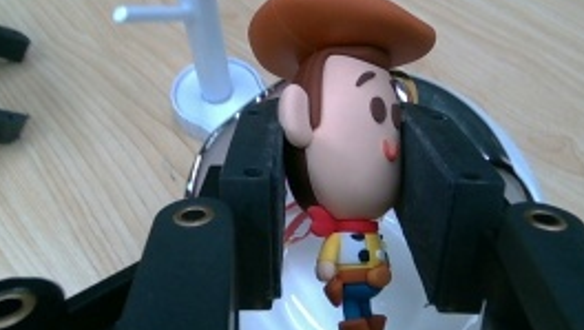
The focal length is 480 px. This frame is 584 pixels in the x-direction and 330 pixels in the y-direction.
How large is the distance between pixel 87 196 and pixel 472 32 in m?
0.281

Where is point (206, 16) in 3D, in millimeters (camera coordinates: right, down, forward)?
(-44, -77, 244)

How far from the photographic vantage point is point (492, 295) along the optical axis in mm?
74

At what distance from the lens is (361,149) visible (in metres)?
0.091

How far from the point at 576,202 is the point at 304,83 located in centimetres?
23.3

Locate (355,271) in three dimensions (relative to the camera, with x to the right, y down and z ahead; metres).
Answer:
(0.011, 0.019, 0.087)

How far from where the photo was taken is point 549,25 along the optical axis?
0.339m

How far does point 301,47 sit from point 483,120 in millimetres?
82

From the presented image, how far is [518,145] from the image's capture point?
0.945ft

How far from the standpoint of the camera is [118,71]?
337 mm

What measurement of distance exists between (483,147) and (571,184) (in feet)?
0.528

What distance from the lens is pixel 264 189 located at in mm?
74

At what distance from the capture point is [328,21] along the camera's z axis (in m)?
0.096

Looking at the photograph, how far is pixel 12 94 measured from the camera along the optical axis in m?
0.329

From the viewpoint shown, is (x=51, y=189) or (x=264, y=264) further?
(x=51, y=189)

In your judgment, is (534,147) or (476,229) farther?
(534,147)

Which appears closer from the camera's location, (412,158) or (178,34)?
(412,158)
